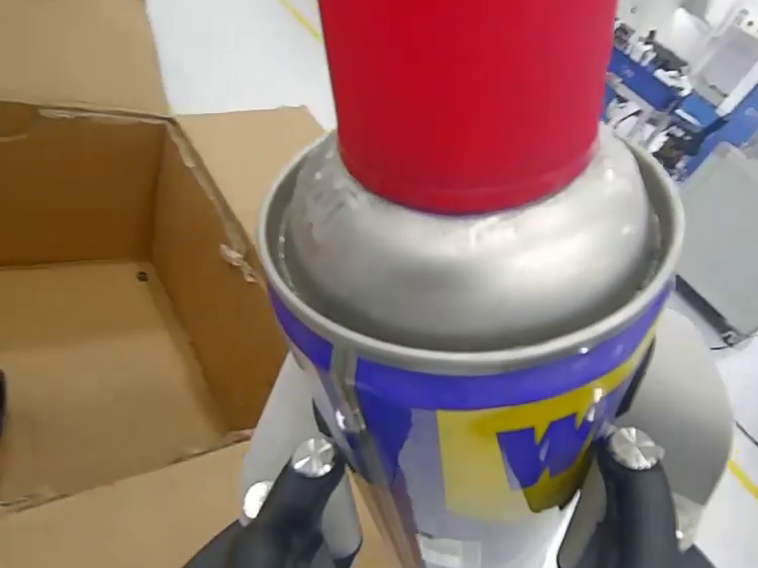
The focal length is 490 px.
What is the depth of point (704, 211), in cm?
309.8
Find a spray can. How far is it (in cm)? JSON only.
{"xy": [471, 257], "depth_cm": 6.3}
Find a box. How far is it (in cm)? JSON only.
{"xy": [21, 209], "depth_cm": 38.5}
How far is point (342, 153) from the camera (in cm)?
7.0
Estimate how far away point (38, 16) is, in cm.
34.4
